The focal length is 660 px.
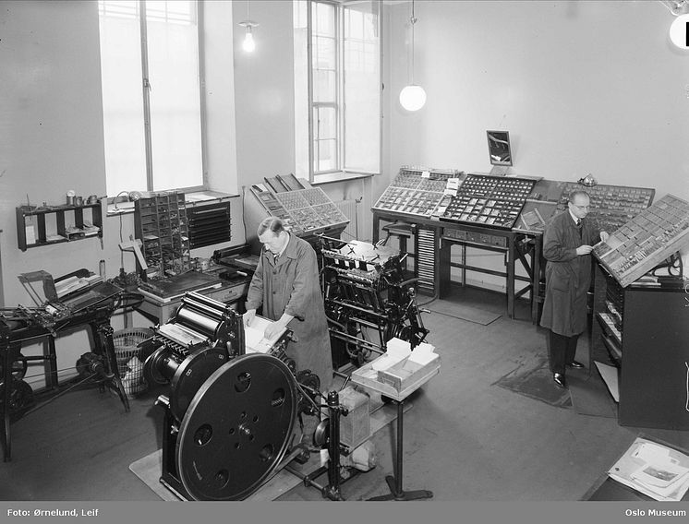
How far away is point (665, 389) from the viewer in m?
4.43

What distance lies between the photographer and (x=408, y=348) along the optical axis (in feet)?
12.5

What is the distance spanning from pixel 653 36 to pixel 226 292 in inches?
175

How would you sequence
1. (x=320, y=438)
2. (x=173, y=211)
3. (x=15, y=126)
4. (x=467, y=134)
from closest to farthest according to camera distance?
(x=320, y=438) < (x=15, y=126) < (x=173, y=211) < (x=467, y=134)

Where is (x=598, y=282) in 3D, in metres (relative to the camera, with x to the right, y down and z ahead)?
(2.07, 0.17, 5.37)

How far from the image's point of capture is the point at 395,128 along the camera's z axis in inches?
325

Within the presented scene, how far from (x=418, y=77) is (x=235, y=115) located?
8.65ft

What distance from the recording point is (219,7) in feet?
20.4

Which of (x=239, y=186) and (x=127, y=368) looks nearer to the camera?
(x=127, y=368)

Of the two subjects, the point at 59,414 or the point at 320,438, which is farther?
the point at 59,414

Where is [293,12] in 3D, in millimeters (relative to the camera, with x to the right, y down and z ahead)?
(-535, -2609, 6883)

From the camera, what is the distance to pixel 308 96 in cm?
742

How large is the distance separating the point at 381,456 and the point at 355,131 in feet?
16.0

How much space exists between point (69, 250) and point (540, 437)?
147 inches

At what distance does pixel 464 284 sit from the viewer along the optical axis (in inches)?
307

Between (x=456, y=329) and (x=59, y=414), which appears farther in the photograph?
(x=456, y=329)

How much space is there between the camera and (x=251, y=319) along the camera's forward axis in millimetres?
4109

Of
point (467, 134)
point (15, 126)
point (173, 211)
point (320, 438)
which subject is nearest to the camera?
point (320, 438)

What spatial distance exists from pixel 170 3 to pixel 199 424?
181 inches

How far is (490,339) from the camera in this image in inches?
244

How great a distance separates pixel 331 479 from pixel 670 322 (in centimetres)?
244

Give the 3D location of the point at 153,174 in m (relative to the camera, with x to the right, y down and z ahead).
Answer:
(-1.80, -0.82, 6.21)

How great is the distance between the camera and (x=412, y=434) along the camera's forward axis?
4488mm
